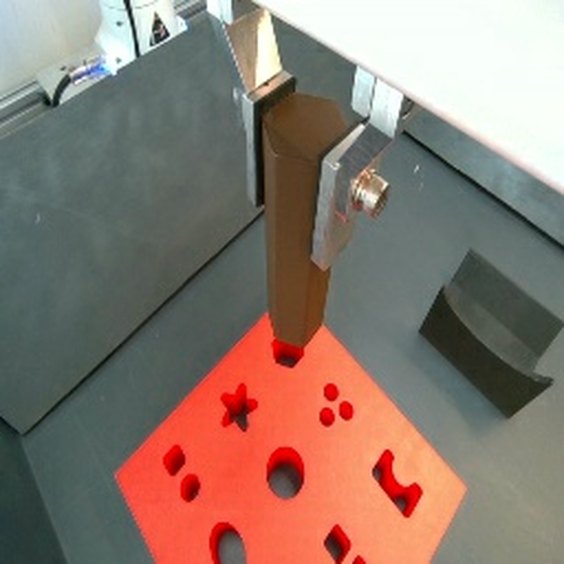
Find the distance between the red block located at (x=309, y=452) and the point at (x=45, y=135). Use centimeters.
36.8 cm

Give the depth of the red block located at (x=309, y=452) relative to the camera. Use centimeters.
32.4 cm

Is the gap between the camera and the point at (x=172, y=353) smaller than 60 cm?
Yes

